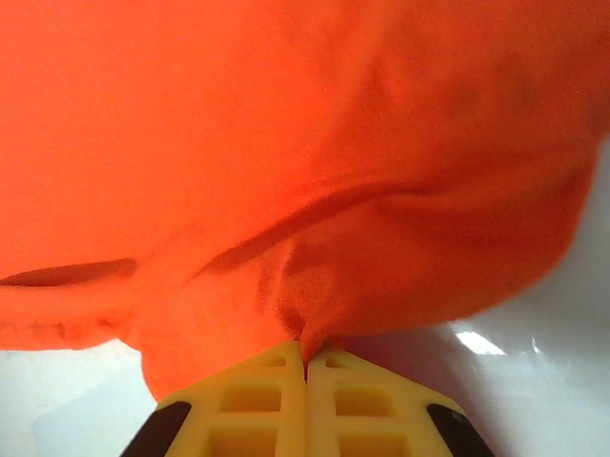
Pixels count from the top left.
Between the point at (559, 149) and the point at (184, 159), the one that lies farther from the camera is the point at (184, 159).
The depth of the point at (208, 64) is 13.5 centimetres.
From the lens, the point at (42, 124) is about 18.8 centimetres away.
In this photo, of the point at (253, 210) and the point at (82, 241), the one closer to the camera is the point at (253, 210).
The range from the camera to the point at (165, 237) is 16.6 centimetres.
